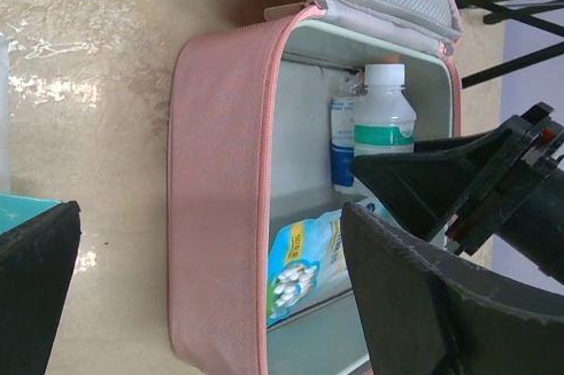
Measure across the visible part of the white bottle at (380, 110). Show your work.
Real size ≈ 4.3 cm
Opposite edges: (355, 110), (414, 110)
Size in the image = 414 - 355 = 59 px
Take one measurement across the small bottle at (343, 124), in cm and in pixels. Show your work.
Real size ≈ 9.6 cm
Opposite edges: (338, 190), (348, 76)
Size in the image = sqrt((348 - 338)^2 + (190 - 76)^2) = 114 px
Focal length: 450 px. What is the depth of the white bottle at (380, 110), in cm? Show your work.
Distance from the camera = focal length * real size / size in the image = 450 * 4.3 / 59 = 32.8 cm
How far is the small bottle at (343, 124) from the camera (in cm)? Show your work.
Distance from the camera = focal length * real size / size in the image = 450 * 9.6 / 114 = 37.9 cm
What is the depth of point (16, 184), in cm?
21.4
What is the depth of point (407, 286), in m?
0.09
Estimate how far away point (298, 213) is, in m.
0.35
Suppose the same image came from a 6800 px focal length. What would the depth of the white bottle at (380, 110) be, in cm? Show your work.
Distance from the camera = focal length * real size / size in the image = 6800 * 4.3 / 59 = 495.6 cm
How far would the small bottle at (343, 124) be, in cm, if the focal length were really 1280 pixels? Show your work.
Distance from the camera = focal length * real size / size in the image = 1280 * 9.6 / 114 = 107.8 cm
